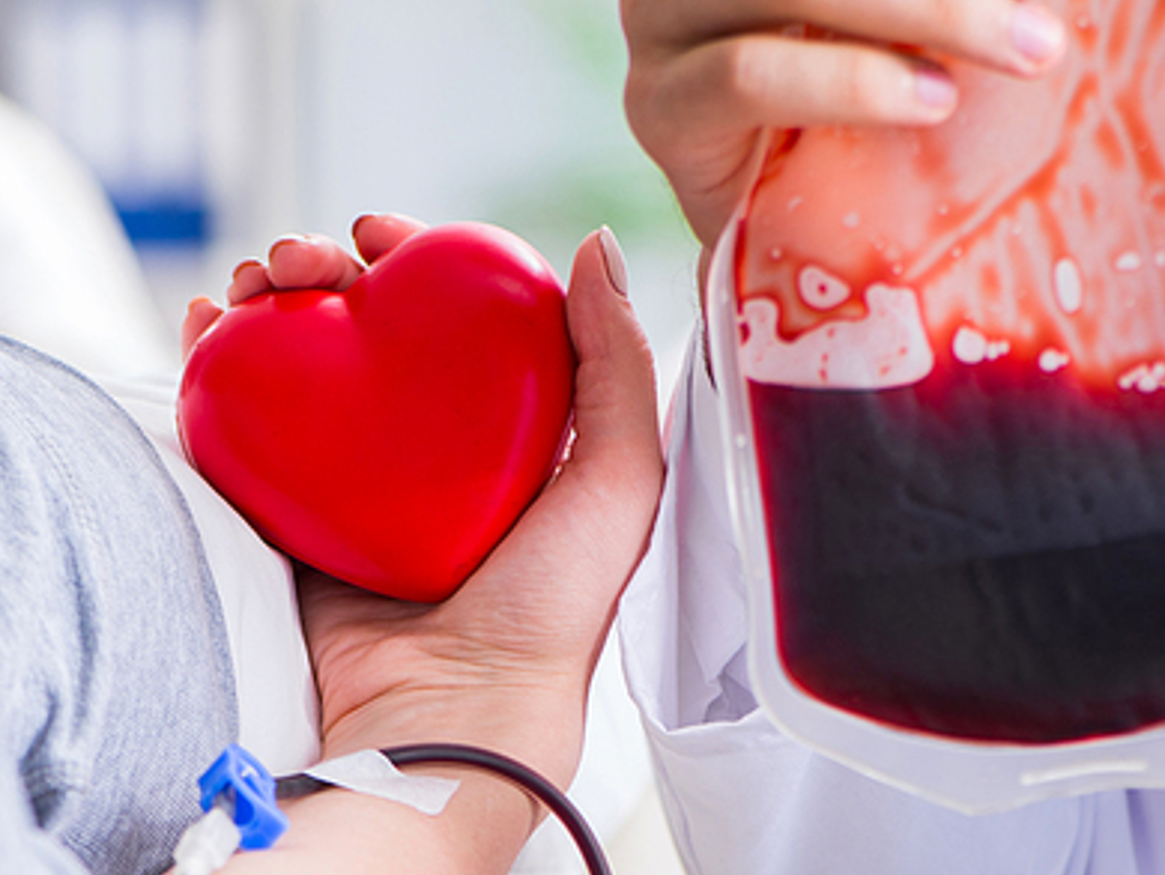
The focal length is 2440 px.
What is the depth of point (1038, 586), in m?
0.457
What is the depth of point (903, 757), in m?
0.467
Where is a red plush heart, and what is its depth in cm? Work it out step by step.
Location: (389, 410)
Edge pixels: (216, 488), (566, 327)
Apparent span = sqrt((566 - 216)**2 + (488 - 327)**2) = 385 px
Physical span ~ 9.3 cm
Depth = focal length * physical span / apparent span = 2440 * 9.3 / 385 = 58.9 cm
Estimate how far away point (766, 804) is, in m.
0.591
